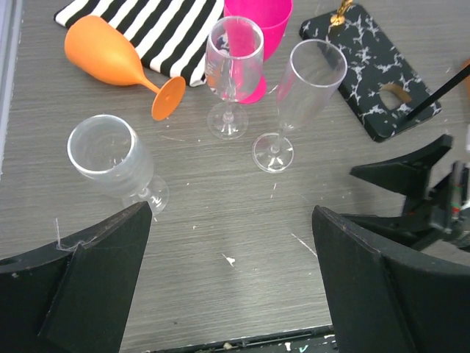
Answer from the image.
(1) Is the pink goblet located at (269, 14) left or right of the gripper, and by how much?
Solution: right: 4.6 centimetres
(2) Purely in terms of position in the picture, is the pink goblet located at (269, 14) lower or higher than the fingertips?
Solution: higher
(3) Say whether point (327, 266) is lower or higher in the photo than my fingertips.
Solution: lower
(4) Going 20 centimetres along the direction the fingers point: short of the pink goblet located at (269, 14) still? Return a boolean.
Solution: true
